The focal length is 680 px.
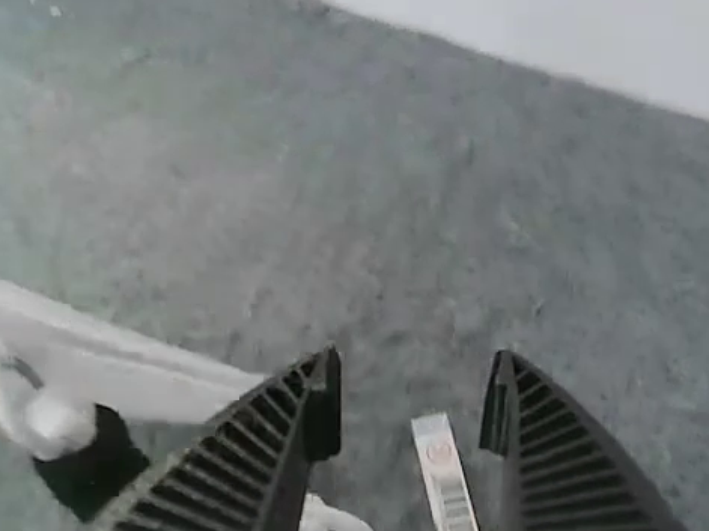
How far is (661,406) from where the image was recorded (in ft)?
1.137

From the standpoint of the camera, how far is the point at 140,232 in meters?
0.436

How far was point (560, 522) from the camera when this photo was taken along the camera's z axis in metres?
0.086

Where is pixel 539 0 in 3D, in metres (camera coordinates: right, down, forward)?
(0.143, -0.205, 0.509)

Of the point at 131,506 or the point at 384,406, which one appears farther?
the point at 384,406

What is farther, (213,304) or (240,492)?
(213,304)

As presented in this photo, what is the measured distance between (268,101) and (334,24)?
0.124 m

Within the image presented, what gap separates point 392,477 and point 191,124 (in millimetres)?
292

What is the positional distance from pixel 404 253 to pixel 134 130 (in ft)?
0.726

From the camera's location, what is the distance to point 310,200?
1.443 feet

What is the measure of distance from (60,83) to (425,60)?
0.926 ft

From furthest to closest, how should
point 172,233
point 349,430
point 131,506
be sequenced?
point 172,233
point 349,430
point 131,506

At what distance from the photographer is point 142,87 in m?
0.521

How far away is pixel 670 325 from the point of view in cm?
37.3

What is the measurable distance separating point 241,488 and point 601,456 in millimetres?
50

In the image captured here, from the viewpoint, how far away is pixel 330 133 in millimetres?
480

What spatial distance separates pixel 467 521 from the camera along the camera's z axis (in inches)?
12.26

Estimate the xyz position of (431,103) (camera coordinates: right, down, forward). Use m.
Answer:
(0.057, -0.122, 0.499)

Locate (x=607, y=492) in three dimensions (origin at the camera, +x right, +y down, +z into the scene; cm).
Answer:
(3.3, 3.0, 8.9)

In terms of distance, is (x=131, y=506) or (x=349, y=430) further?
(x=349, y=430)

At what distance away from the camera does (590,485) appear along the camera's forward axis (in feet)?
0.302

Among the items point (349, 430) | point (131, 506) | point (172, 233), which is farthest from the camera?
point (172, 233)

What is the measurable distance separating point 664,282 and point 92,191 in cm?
36.4
